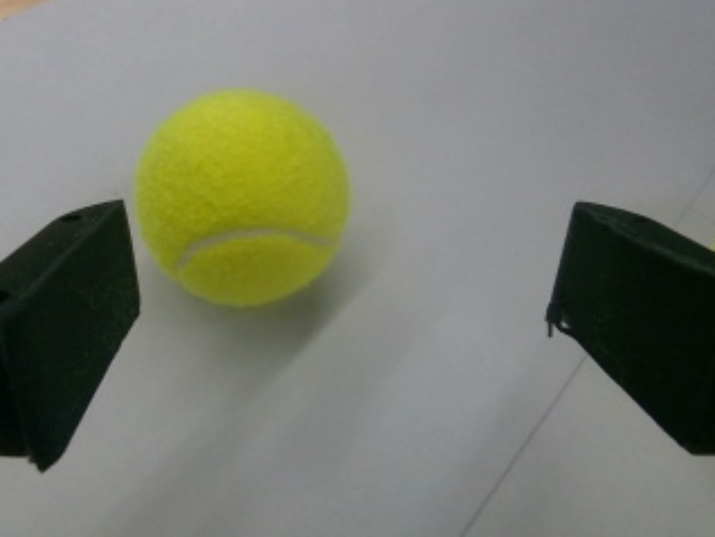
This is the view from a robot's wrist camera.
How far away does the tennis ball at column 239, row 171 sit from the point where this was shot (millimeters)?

123 millimeters

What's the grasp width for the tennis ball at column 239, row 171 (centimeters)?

6.0 centimeters

